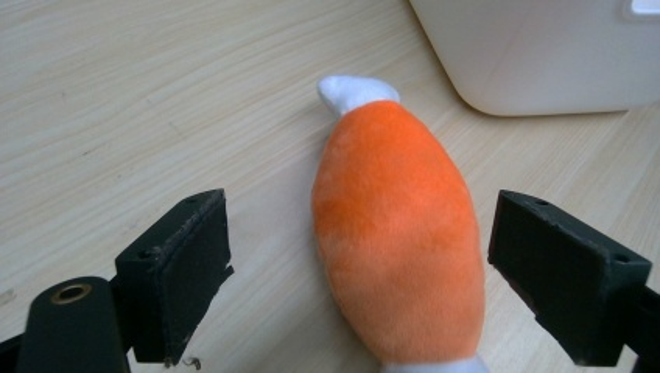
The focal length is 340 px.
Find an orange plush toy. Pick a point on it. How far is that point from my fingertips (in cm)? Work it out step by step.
Where the fingertips would meet: pixel (358, 209), depth ≈ 11.4 cm
Orange plush toy: pixel (397, 229), depth ≈ 13.5 cm
Forward = object depth − fingertip depth = 13.5 − 11.4 = 2.1 cm
Right of the fingertips ≈ 1.7 cm
Down from the fingertips ≈ 0.9 cm
Straight-line distance = √(forward² + right² + down²) = √(2.1² + 1.7² + 0.9²) = 2.8 cm
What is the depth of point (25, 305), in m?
0.151
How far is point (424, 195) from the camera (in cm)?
14.0
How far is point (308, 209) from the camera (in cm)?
19.0
